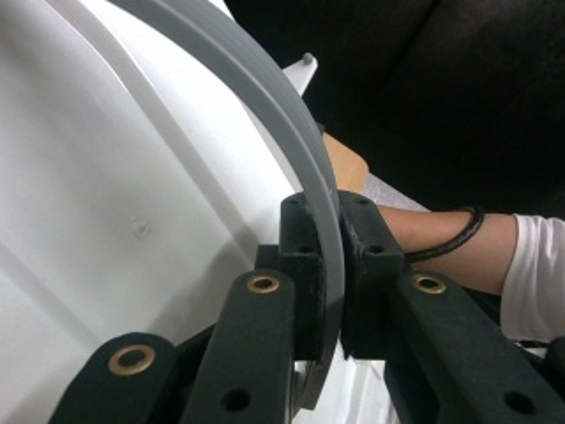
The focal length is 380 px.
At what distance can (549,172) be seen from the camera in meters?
1.14

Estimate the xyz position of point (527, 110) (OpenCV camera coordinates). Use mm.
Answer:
(679, -282, 1048)

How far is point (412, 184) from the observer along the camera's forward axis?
4.230ft

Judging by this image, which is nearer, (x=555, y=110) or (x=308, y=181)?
(x=308, y=181)

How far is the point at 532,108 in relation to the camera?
1.04m

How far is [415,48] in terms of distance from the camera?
101.9 centimetres

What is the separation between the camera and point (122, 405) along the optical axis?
0.05 meters

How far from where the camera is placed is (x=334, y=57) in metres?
1.07

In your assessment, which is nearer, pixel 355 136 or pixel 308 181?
pixel 308 181

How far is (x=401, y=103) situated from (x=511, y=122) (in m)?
0.31

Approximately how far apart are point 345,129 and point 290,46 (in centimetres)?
30.5

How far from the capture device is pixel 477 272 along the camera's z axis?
394mm

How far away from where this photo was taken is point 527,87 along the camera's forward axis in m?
1.01

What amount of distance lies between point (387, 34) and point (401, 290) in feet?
3.55

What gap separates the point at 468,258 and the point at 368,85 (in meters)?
0.83

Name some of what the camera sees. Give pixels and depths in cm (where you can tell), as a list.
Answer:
- white lid (46, 219)
- grey handle (267, 113): 7.3 cm

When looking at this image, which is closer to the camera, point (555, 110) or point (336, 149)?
point (336, 149)

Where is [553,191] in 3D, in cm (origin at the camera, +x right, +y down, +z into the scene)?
(84.5, -6.3, 117.5)
